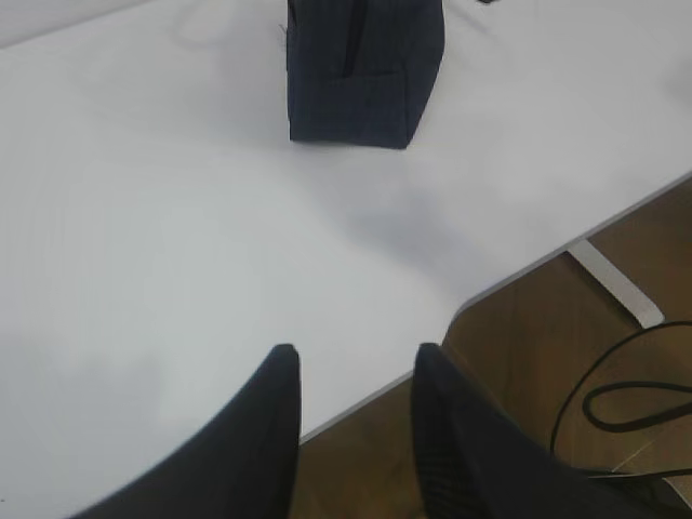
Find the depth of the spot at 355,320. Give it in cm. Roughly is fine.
about 44 cm

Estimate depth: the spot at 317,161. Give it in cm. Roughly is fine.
about 54 cm

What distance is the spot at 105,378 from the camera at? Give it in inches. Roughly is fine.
about 16 in

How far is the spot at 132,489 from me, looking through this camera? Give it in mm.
about 67 mm

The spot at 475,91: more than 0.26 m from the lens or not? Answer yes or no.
yes

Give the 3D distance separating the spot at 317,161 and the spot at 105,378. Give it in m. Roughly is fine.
about 0.27 m

